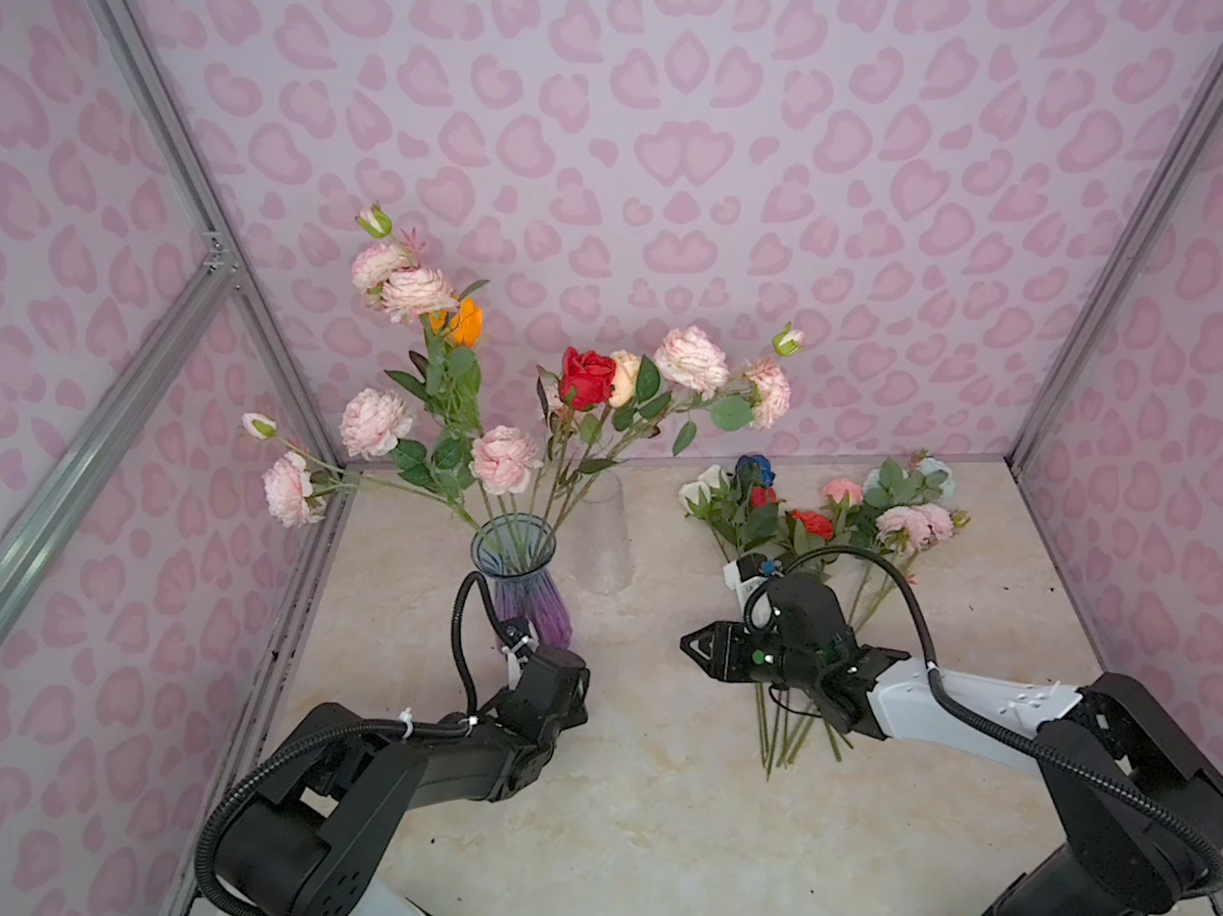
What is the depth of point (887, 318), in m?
1.06
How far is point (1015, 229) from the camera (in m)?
0.96
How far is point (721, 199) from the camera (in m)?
0.94
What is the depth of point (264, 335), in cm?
103.6
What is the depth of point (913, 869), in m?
0.82
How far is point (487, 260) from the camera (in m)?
0.99
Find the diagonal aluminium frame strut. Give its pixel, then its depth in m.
(208, 292), 0.885 m
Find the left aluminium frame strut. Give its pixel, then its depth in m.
(203, 175), 0.875 m
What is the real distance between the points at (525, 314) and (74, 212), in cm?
52.2
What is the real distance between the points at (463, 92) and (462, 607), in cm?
60.1
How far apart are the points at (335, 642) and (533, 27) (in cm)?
81.8
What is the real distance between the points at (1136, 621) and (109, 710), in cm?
128.9
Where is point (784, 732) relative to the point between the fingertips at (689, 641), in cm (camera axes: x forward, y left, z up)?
2.7, -12.3, -12.0
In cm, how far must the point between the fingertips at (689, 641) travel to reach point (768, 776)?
19.2
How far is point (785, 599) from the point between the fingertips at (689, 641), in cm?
21.0
